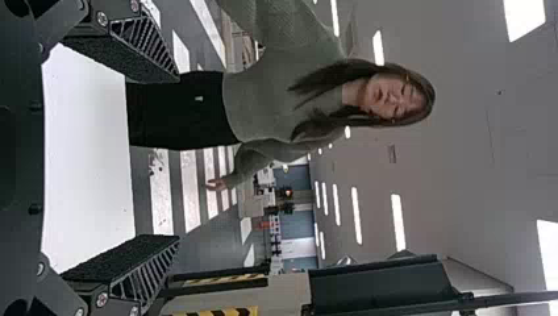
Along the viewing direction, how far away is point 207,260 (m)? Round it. ~3.7 m
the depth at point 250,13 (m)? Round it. ~0.8 m
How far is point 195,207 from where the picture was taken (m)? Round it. ~3.4 m
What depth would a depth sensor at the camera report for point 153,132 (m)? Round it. ~1.0 m
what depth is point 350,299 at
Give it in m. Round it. ~1.4 m
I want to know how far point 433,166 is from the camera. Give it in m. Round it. ~3.1 m
